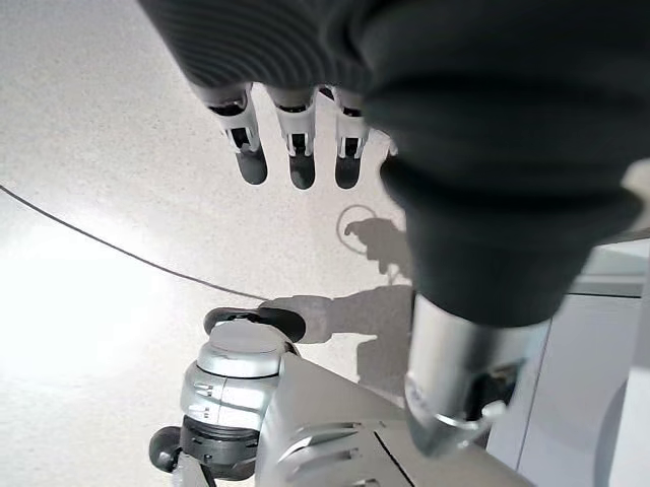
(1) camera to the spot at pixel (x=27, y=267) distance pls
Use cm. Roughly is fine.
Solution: About 51 cm from the camera.
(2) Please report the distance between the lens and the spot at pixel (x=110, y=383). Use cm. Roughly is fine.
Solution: The spot at pixel (x=110, y=383) sits about 53 cm away.
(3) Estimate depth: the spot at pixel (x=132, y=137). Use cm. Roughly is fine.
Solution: 58 cm, roughly.
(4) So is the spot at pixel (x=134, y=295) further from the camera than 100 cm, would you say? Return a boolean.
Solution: false
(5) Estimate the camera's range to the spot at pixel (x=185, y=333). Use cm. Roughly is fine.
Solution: The spot at pixel (x=185, y=333) sits about 57 cm away.
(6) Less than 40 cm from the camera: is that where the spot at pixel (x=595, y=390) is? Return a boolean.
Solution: false
